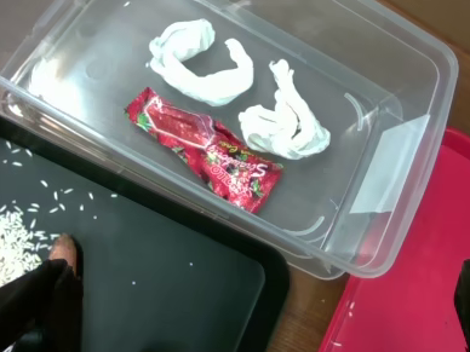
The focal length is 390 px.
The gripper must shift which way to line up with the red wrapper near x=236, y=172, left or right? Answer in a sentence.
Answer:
To bring the tool in line with the red wrapper near x=236, y=172, nudge it left.
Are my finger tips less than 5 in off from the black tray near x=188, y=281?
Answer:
No.
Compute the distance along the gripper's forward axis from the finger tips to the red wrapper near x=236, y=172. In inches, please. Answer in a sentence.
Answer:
Counting only the direction the gripper points, the red wrapper near x=236, y=172 is ahead of the jaw tips by 8.2 in.
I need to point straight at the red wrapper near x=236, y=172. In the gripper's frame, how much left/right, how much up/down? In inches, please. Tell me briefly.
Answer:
The gripper should go 1.0 in left and 3.6 in down.
